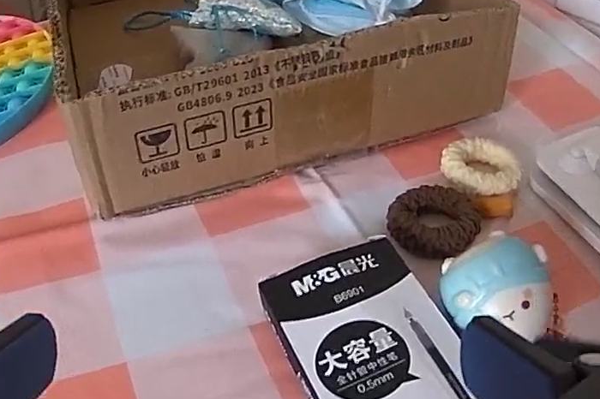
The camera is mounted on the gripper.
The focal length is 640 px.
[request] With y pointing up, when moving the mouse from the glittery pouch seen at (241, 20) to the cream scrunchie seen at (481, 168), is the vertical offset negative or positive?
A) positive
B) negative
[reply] B
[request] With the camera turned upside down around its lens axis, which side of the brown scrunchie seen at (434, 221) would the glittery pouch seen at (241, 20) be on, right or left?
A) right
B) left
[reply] A
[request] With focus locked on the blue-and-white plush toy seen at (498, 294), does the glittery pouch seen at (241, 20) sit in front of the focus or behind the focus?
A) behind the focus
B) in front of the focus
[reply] A
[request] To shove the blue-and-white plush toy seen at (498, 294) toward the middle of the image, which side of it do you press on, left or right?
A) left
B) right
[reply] B
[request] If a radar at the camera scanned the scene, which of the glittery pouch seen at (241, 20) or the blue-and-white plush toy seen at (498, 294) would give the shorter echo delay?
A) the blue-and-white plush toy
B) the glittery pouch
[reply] A
